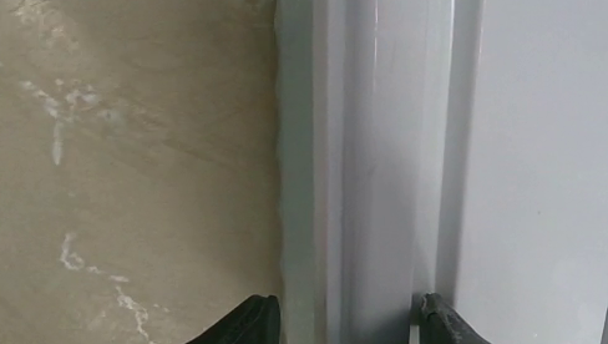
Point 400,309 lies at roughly 14.2 centimeters from the camera.
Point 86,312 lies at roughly 26.4 centimeters from the camera.
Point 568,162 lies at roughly 15.3 centimeters from the camera.
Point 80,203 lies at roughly 25.3 centimeters from the camera.
